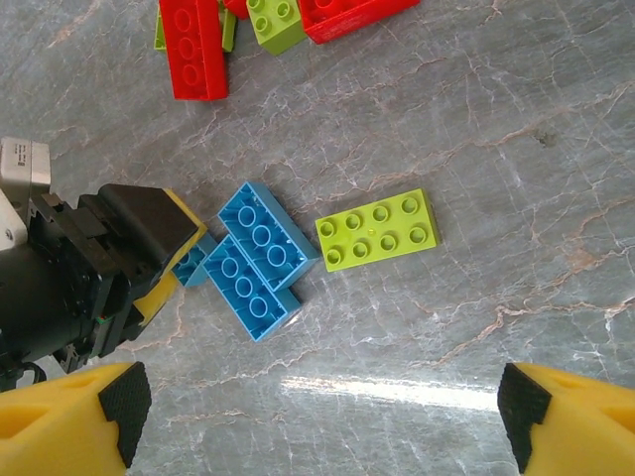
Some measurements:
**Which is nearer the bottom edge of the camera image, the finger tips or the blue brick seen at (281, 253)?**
the finger tips

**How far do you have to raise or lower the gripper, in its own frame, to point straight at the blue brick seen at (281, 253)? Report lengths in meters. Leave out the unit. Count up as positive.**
-0.044

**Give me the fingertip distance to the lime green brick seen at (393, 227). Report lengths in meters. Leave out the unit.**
0.127

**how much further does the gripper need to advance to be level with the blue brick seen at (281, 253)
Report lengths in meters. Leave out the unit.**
0.145

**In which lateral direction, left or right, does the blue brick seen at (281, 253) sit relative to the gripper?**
left

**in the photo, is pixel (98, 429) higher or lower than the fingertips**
lower

